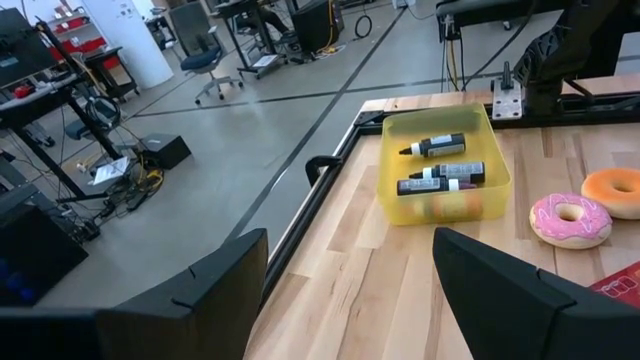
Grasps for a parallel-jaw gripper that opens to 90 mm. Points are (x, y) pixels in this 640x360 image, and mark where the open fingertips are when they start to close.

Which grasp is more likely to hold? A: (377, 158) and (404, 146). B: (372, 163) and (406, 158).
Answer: B

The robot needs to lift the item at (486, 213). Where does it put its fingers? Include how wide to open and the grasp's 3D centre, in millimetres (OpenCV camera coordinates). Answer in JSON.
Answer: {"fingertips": [[472, 149], [503, 144]], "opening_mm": 49, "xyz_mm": [279, -61, 545]}

